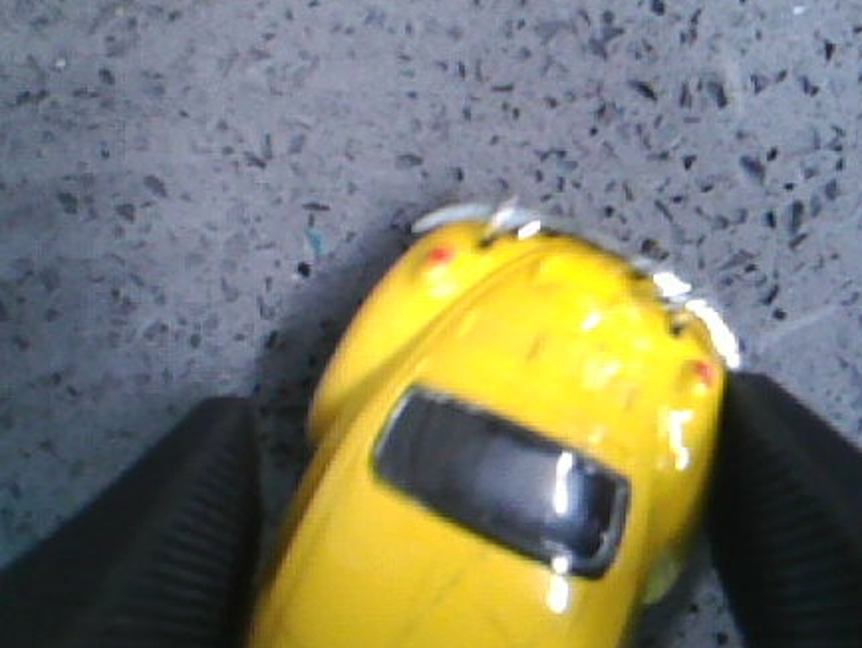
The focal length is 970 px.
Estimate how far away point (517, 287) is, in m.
0.11
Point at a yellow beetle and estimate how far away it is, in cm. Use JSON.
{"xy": [515, 414], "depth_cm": 9.9}
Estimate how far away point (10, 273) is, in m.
0.14
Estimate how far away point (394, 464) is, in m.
0.10
